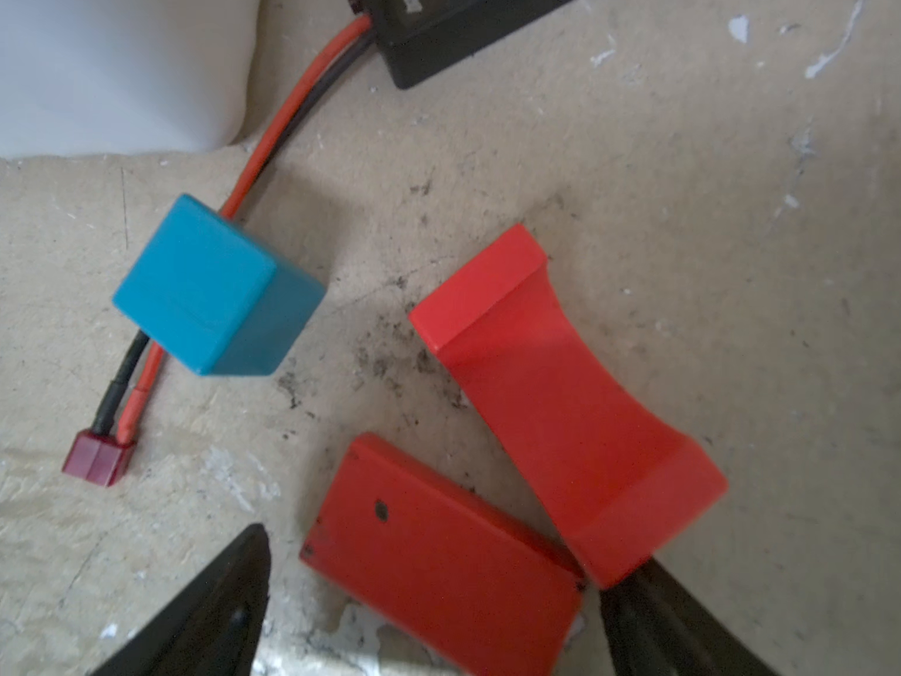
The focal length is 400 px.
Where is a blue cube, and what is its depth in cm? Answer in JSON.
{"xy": [225, 303], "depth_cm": 9.1}
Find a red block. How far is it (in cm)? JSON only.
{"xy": [432, 557], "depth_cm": 8.9}
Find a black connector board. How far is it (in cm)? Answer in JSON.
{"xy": [439, 14], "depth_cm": 10.3}
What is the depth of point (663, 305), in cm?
10.4
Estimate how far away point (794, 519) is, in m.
0.094
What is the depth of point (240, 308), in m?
0.091
